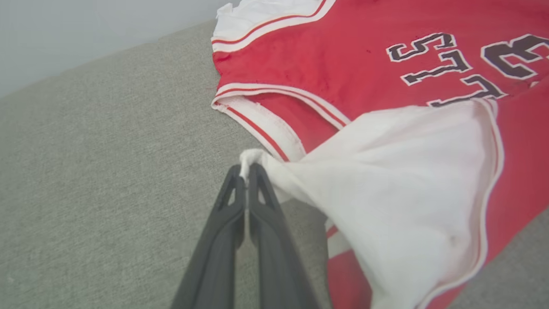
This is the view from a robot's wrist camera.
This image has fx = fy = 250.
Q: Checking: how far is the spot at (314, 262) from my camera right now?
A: Around 14.3 centimeters.
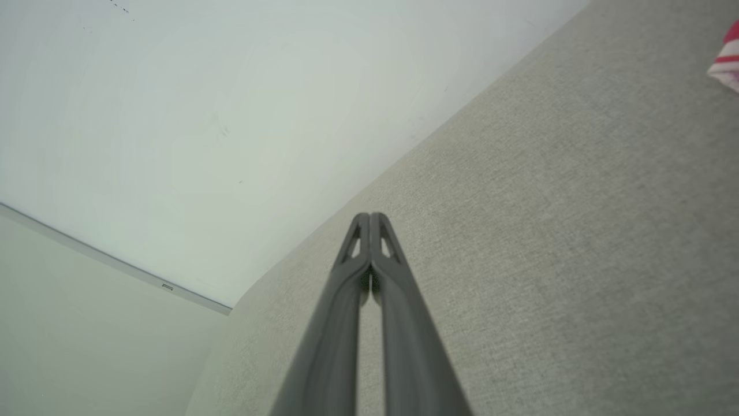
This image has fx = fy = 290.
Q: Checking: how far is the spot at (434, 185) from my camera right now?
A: Around 31.4 centimeters.
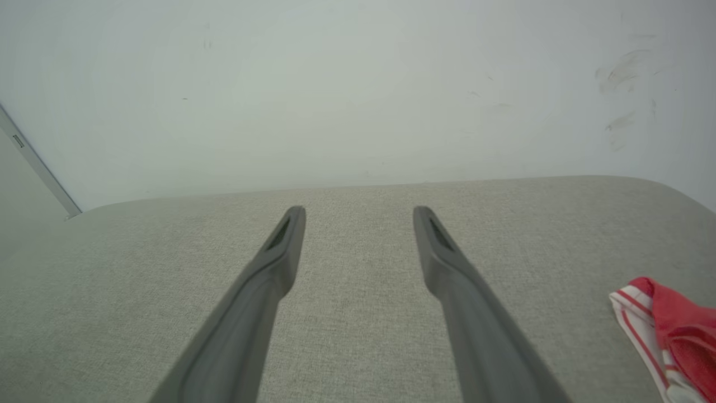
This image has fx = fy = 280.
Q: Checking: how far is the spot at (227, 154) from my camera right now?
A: Around 65.4 centimeters.
